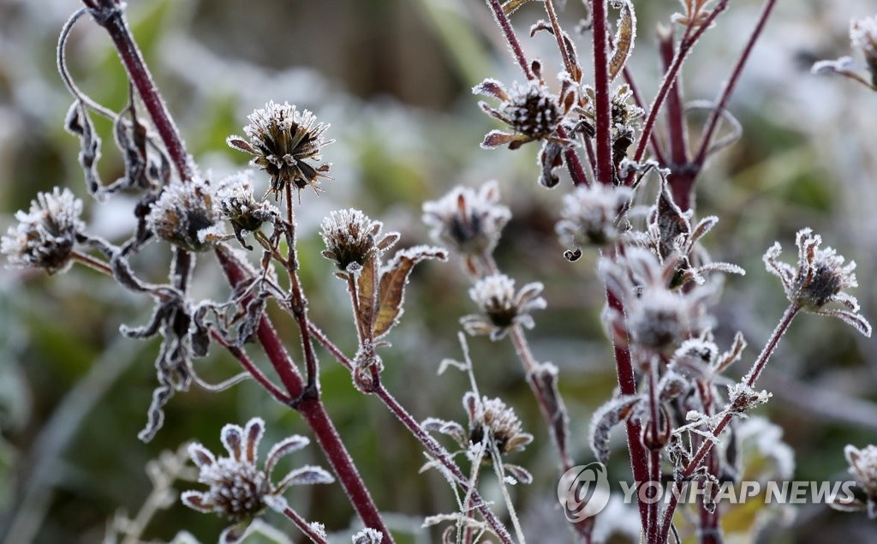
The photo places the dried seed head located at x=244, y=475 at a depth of 27 cm.
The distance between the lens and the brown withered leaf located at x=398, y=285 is 29 cm.
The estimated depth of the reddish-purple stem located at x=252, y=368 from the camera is 29 cm.
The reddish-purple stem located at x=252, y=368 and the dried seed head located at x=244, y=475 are 3 cm apart.
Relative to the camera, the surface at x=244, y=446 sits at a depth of 28 cm.
